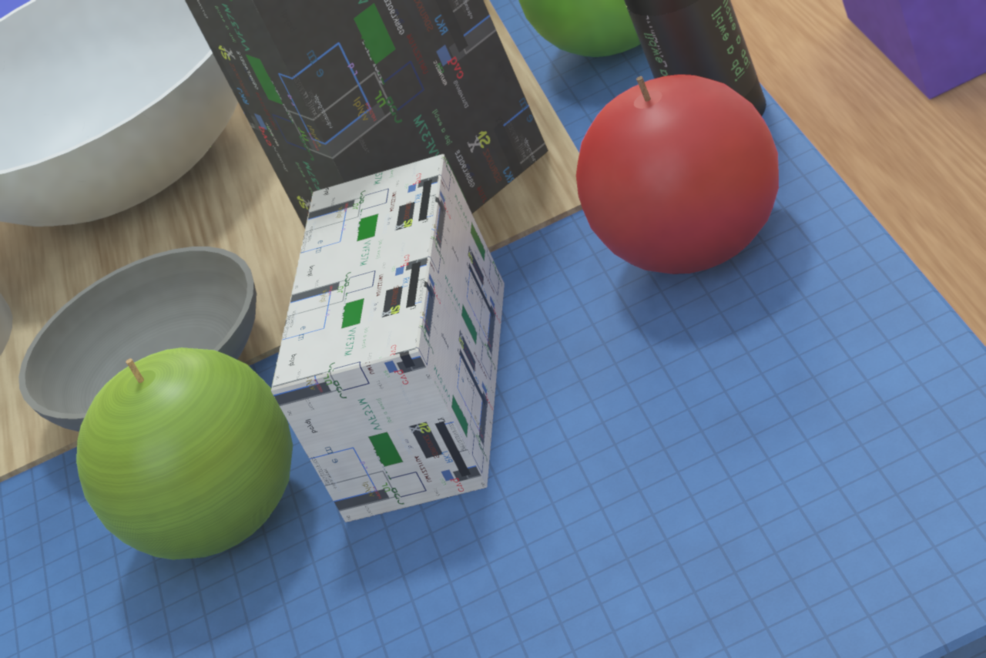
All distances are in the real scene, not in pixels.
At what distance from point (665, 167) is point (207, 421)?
0.648 ft

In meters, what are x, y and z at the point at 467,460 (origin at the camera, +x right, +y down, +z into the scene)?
(-0.009, 0.049, 0.811)

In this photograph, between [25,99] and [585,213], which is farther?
[25,99]

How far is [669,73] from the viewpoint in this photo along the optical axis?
92.6 centimetres

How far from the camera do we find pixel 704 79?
0.85 m

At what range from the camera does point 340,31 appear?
0.90 metres

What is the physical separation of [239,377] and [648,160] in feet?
0.58

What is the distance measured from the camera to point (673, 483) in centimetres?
78.3

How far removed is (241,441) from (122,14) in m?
0.43

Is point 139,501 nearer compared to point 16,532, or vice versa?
point 139,501

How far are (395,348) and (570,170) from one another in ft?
0.68

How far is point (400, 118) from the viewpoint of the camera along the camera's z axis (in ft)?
3.04

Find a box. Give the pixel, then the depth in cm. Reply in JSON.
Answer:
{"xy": [393, 341], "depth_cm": 78.9}

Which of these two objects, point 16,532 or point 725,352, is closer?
point 725,352

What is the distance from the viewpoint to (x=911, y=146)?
94.44 inches

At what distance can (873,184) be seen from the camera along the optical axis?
7.774ft

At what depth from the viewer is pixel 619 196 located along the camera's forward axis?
2.747 ft

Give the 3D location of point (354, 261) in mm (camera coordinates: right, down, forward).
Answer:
(-53, -26, 841)
